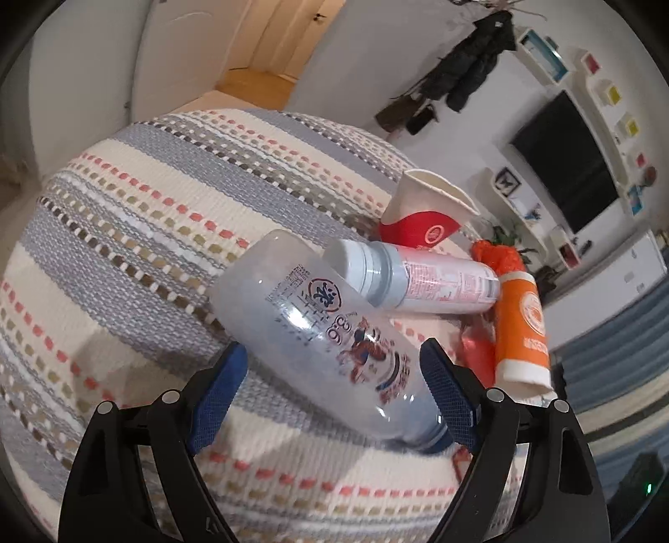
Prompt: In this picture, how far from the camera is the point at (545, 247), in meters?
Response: Around 1.622m

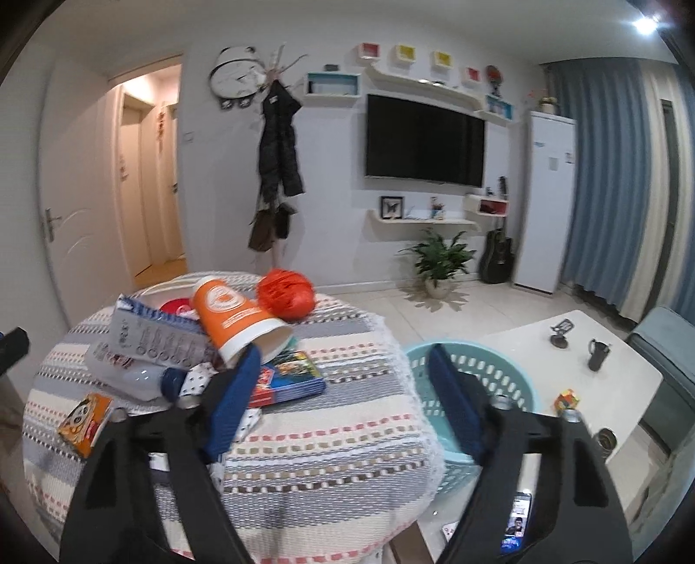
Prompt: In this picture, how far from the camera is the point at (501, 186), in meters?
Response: Around 2.108m

